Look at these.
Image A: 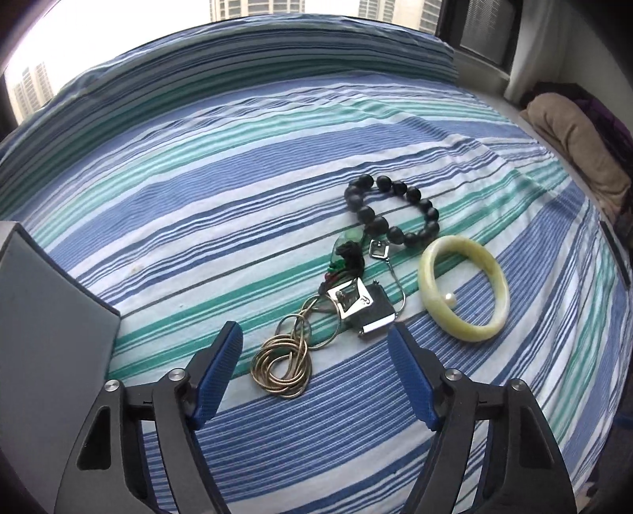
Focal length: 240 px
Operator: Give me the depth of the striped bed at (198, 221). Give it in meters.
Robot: 0.167 m.
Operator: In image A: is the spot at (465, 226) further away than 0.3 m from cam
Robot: No.
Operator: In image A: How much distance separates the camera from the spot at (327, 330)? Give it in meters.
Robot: 0.132 m.
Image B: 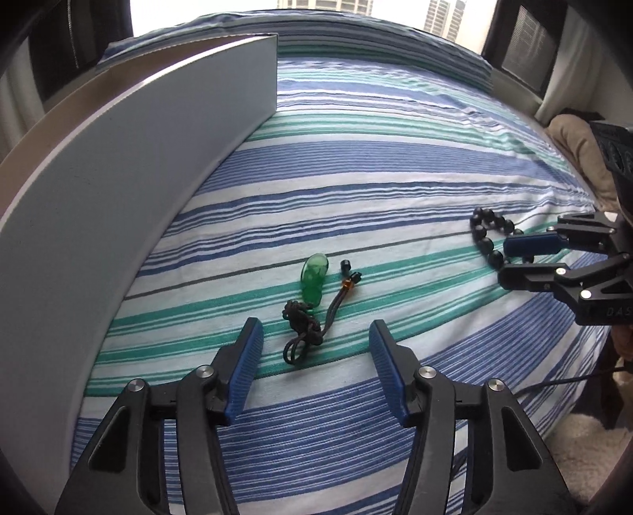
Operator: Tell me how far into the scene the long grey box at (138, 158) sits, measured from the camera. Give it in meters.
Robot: 0.103 m.
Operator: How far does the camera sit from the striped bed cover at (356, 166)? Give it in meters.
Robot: 0.200 m.
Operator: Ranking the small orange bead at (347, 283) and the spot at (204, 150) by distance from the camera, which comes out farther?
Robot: The spot at (204, 150).
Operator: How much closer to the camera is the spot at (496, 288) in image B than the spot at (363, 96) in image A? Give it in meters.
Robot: 0.159 m.
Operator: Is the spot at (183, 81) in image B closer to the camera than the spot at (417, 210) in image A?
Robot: Yes.
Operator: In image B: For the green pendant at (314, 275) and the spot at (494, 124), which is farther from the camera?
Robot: The spot at (494, 124).
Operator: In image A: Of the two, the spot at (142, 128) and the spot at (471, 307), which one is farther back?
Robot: The spot at (142, 128).
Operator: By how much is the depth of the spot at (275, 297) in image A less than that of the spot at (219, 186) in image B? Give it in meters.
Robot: 0.035 m.
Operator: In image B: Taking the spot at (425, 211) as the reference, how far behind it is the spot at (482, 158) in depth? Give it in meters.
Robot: 0.070 m.
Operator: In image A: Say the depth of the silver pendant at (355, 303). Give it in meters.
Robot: 0.134 m.
